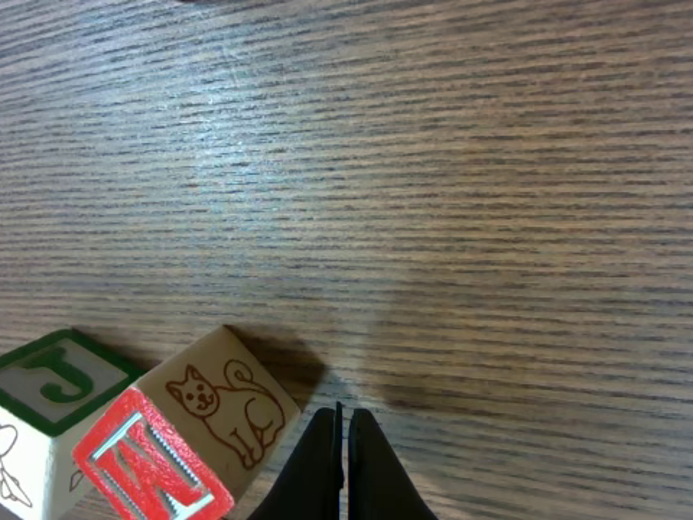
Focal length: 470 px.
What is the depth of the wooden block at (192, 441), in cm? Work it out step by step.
Actual size ≈ 2.8 cm
Edges: (137, 380), (241, 495)
Apparent size = √((241 − 137)² + (495 − 380)²) = 155 px
Distance from the camera = focal length × actual size ÷ apparent size = 470 × 2.8 ÷ 155 = 8.5 cm
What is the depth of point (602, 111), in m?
0.08
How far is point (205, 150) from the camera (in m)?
0.10
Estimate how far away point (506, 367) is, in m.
0.09
